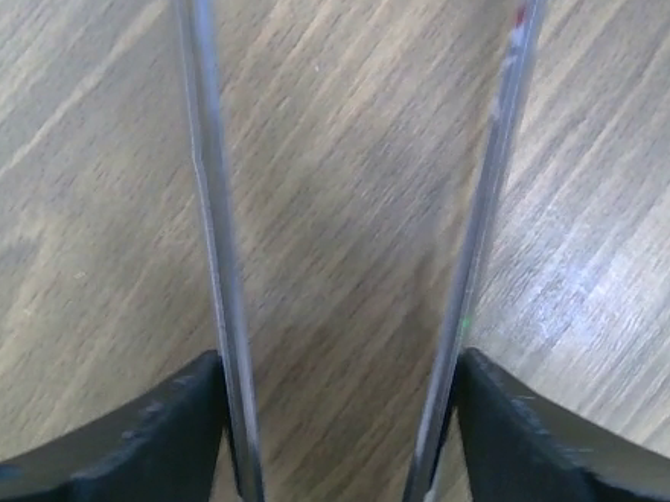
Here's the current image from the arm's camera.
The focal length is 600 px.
Query: Can you tell how far the spot at (433, 93) is from the camera?
[a] 10 centimeters [b] 6 centimeters [c] 16 centimeters
Result: c
Query: Let me know whether the spot at (445, 487) is farther from the camera than 20 centimeters.
[a] Yes [b] No
Result: b
Query: Which is further off, the spot at (594, 492) or the spot at (416, 204)?
[a] the spot at (416, 204) [b] the spot at (594, 492)
Result: a
Query: Depth estimate for the spot at (23, 344), please.
[a] 10 centimeters [b] 7 centimeters [c] 16 centimeters [d] 24 centimeters
Result: c
